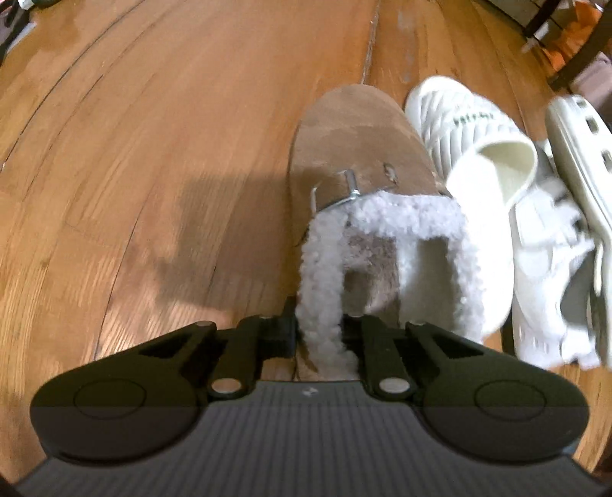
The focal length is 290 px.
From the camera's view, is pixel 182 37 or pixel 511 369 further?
pixel 182 37

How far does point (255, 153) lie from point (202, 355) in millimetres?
191

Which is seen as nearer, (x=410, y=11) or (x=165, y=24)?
(x=165, y=24)

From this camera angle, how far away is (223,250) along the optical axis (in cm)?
20.6

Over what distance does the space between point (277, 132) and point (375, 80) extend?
147mm

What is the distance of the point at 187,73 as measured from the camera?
24.1 cm

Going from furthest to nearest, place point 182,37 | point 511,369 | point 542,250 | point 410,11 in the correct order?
point 410,11 → point 182,37 → point 542,250 → point 511,369

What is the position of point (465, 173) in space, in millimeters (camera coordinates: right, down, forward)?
(127, -59, 205)

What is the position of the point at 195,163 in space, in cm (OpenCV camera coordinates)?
(-9.5, -6.8, 21.8)

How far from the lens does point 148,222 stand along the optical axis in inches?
7.79

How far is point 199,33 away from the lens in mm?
261

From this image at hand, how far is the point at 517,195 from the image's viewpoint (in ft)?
0.689

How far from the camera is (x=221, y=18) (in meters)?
0.276

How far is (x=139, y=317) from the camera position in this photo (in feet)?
0.584

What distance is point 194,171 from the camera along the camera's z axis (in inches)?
8.52

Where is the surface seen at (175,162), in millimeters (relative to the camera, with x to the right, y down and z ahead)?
(-112, -70, 215)

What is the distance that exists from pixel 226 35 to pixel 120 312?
12.56 inches

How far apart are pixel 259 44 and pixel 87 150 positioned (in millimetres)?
222

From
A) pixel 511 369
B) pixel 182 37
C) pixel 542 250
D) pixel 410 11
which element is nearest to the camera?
pixel 511 369

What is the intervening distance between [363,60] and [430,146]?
176 mm

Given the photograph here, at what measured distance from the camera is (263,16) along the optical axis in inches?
11.45

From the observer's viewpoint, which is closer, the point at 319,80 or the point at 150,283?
the point at 150,283

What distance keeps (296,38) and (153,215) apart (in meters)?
0.270
